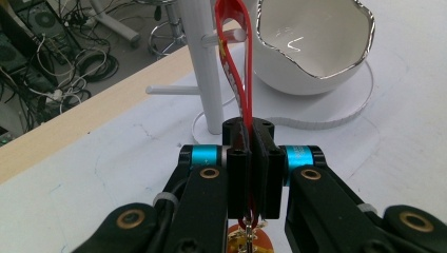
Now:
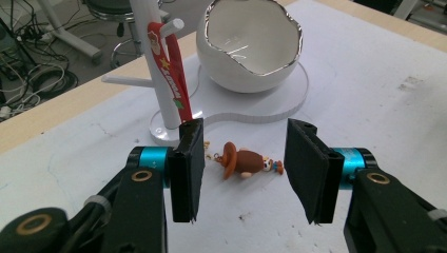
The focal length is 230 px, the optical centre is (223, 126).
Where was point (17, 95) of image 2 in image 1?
[66, 79]
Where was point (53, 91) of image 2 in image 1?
[96, 75]
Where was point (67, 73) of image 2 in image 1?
[109, 57]
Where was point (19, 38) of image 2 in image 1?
[66, 23]
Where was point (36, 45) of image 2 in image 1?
[81, 30]
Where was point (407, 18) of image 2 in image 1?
out of view
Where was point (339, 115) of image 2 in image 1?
[412, 122]
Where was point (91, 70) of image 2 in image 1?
[130, 53]
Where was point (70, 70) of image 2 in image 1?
[111, 54]
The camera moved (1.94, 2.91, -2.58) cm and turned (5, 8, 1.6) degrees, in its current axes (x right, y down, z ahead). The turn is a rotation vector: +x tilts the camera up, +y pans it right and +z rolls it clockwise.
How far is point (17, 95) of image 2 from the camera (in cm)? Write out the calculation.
Same point in image 1: (66, 79)
Lens distortion: small
With the camera's turn undone = (66, 79) rotated by (-5, -8, -1.6) degrees = (15, 101)
Parallax in y = 101 − 95 = 6 px, too small to triangulate
Estimated depth ≈ 120.6 cm
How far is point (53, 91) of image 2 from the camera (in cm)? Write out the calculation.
Same point in image 1: (96, 75)
Lens distortion: small
With the camera's turn undone = (96, 75) rotated by (-5, -8, -1.6) degrees = (52, 96)
Parallax in y = 96 − 91 = 5 px, too small to triangulate
Estimated depth ≈ 123.8 cm
